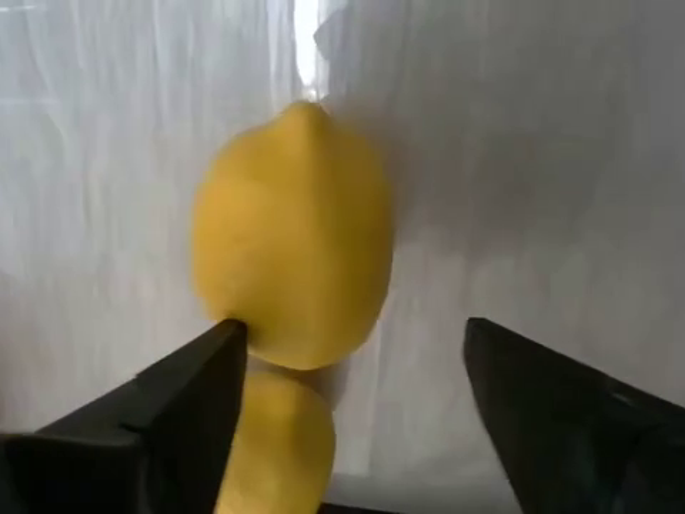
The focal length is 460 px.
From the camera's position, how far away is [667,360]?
0.494ft

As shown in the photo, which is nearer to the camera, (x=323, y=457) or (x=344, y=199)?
(x=344, y=199)

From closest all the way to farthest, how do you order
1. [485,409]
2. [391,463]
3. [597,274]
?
[485,409], [597,274], [391,463]

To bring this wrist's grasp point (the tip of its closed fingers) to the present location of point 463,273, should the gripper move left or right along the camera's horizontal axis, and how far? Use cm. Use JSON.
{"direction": "right", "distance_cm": 3.4}

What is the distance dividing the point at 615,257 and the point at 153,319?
0.150 meters

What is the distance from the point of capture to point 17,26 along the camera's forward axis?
0.418 ft

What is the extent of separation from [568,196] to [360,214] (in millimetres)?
69

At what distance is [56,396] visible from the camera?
7.05 inches

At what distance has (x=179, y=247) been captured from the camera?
0.490 ft

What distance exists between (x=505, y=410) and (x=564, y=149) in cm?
7.6

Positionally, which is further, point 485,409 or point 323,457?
point 323,457

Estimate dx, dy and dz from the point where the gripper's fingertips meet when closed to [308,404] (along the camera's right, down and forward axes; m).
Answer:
(-0.013, 0.024, 0.029)

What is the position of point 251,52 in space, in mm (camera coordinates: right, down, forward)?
(-25, -56, 125)

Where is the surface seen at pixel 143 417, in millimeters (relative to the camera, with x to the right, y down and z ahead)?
(-27, 22, 60)

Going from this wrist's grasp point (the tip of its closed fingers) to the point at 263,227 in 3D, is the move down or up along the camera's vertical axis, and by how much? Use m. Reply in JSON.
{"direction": "up", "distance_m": 0.026}

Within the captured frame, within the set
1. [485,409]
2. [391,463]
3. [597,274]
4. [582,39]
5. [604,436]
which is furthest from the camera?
[391,463]

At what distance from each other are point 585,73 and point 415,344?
0.300 ft

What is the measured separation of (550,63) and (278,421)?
0.120 meters

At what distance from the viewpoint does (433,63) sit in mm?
123

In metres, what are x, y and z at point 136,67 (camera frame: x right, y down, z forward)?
(-0.059, -0.054, 0.129)

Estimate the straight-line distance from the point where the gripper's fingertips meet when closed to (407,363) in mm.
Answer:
55

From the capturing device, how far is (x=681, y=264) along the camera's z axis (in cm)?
13.9

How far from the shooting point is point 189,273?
153 millimetres

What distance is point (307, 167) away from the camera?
94 mm

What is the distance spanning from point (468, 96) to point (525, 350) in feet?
0.233

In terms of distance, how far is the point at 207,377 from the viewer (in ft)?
0.254

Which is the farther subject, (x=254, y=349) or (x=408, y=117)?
(x=408, y=117)
